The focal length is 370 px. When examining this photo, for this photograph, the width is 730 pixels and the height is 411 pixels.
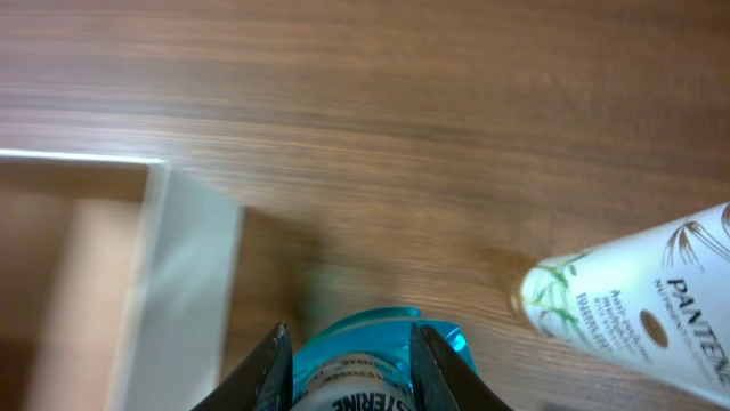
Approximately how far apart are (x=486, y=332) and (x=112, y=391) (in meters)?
0.258

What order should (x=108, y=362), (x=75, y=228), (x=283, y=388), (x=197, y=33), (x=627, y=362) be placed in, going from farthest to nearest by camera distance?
1. (x=197, y=33)
2. (x=75, y=228)
3. (x=108, y=362)
4. (x=627, y=362)
5. (x=283, y=388)

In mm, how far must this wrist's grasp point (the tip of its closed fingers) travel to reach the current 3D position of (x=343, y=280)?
166

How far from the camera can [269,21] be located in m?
0.312

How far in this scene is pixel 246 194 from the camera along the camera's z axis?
278 millimetres

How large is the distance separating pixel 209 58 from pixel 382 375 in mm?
305

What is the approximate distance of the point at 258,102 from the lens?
29.5 cm

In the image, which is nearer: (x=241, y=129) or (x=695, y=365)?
(x=695, y=365)

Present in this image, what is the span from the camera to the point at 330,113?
28.9 centimetres

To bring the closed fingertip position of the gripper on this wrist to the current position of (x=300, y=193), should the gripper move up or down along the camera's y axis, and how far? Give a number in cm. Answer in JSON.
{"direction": "up", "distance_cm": 4.3}

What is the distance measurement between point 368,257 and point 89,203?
0.218 metres

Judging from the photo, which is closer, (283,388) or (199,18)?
(283,388)

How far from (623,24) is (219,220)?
1.115ft

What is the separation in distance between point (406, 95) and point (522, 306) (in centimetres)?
17.3

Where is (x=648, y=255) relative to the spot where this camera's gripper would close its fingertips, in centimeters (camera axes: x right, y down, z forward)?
(9.6, -1.8, 2.7)

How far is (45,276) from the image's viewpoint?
273mm

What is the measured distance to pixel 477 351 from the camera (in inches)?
9.60

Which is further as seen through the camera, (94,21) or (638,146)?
(94,21)

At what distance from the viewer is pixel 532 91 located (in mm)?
282

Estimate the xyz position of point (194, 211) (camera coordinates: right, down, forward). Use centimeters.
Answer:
(-9.2, 0.4, 20.4)

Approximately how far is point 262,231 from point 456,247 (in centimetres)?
14.0

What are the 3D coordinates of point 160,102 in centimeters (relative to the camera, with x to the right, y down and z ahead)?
(-16.5, -8.4, 30.1)

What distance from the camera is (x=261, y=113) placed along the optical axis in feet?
0.960

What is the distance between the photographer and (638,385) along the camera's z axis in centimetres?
23.3

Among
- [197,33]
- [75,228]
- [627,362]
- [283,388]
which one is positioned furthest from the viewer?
[197,33]

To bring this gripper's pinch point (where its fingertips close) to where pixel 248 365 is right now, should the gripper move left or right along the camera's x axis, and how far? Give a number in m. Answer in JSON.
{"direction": "left", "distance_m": 0.021}

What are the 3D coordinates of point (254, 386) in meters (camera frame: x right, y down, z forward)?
(-0.018, 0.030, 0.061)
